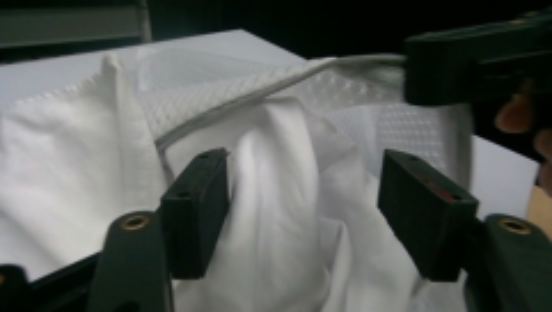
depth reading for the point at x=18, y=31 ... 117.3 cm
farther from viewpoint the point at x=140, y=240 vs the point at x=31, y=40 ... the point at x=31, y=40
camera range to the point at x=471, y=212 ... 6.7 cm
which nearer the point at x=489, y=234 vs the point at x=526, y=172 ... the point at x=489, y=234
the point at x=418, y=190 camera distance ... 7.7 cm
